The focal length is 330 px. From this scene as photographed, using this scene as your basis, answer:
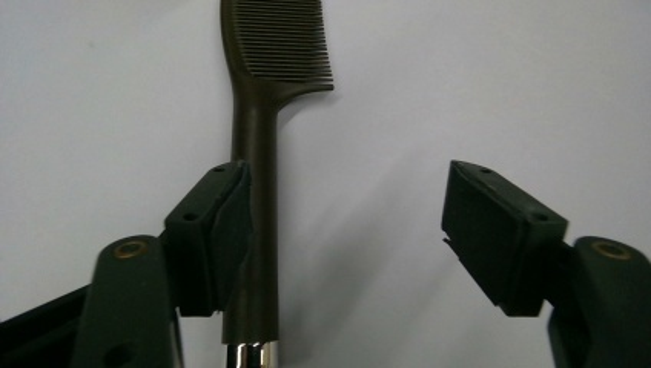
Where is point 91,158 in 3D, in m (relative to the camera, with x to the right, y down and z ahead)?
(-0.101, -0.011, 0.143)

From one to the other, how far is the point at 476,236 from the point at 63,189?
0.158m

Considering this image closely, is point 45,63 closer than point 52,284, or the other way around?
point 52,284

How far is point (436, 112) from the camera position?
0.159 metres

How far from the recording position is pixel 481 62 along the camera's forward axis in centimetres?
17.0

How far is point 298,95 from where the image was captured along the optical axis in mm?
157

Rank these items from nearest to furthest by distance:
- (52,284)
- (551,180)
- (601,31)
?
(52,284) < (551,180) < (601,31)

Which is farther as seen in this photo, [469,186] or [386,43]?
[386,43]

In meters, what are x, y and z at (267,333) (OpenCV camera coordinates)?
(-0.020, 0.052, 0.117)

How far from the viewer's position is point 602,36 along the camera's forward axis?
17.9cm

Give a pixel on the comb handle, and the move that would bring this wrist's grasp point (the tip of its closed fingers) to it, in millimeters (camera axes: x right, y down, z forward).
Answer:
(257, 154), offset (-38, -14, 24)

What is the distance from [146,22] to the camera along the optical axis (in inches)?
6.59

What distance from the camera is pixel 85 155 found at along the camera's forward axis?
143mm

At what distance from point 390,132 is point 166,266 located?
11.4 centimetres

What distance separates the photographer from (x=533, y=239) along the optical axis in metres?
0.069

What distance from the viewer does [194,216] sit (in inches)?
2.81

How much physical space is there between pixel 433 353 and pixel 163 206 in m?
0.122
